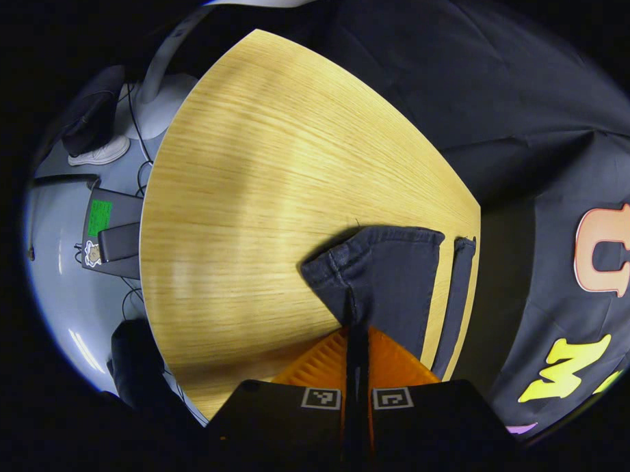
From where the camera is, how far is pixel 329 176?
0.424 ft

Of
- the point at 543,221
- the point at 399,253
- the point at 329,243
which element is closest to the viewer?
the point at 329,243

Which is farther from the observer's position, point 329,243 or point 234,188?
point 329,243

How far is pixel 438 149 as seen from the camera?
0.585m

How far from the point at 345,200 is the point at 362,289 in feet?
0.231

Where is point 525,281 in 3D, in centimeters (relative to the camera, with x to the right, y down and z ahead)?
(57.0, 14.2, 38.0)

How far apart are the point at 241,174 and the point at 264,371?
119 mm

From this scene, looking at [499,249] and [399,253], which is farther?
[499,249]

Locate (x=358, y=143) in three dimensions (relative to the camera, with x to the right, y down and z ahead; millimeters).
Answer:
(28, -77, 144)

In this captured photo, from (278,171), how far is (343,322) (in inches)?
4.56

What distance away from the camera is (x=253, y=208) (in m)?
0.100

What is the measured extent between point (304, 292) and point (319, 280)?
0.012 meters

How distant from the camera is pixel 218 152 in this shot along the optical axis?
0.086 metres

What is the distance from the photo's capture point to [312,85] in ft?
0.372

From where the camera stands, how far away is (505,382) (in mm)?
341

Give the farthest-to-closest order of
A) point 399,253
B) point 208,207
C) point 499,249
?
point 499,249
point 399,253
point 208,207

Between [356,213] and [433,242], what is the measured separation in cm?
12.7

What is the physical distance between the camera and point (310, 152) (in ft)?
0.391

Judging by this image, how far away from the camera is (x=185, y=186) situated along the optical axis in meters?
0.079

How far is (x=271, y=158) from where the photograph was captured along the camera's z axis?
0.104 metres

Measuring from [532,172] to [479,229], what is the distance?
28.3 cm

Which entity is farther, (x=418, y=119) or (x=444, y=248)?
(x=418, y=119)

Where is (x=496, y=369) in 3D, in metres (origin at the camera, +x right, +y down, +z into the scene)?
(0.553, 0.500, 0.388)
